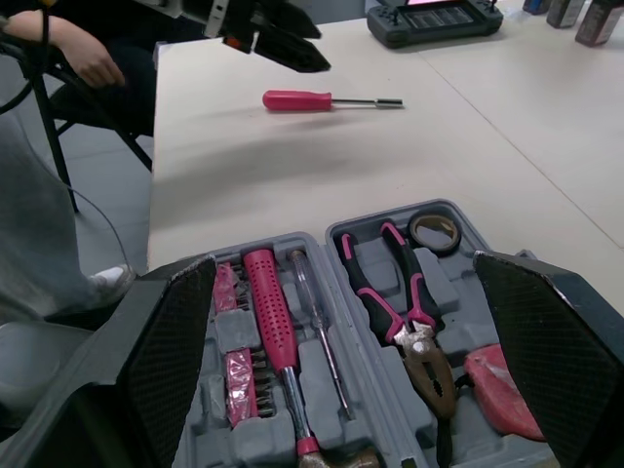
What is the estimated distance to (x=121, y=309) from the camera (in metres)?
0.07

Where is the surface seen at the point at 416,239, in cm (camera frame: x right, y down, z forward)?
(8.5, 0.4, 31.3)

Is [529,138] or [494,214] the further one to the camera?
[529,138]

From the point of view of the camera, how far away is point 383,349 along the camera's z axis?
24.6 centimetres

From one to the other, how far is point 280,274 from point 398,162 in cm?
18.4

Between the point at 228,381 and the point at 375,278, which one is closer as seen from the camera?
the point at 228,381

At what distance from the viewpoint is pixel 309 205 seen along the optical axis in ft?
1.19

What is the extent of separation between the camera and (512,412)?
206 millimetres

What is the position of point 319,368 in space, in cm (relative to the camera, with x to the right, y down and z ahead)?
(0.4, 8.4, 24.0)

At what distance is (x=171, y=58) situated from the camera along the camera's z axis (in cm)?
62.0

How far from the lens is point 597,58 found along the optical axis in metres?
0.54

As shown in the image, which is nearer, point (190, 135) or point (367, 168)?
point (367, 168)

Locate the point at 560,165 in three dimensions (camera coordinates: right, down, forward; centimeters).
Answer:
(25.1, -7.0, 38.4)

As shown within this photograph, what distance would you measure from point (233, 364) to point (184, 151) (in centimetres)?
28.1

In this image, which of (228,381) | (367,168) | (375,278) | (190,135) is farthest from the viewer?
(190,135)

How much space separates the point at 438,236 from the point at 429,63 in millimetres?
355

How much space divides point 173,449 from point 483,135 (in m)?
0.44

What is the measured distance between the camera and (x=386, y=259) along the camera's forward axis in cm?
30.4

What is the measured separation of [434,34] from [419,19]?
0.133 ft

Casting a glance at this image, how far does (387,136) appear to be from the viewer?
43.2cm

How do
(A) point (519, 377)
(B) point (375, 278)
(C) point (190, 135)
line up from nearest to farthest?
(A) point (519, 377)
(B) point (375, 278)
(C) point (190, 135)

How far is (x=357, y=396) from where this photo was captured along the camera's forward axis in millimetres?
223

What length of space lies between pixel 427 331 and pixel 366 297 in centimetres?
4.8
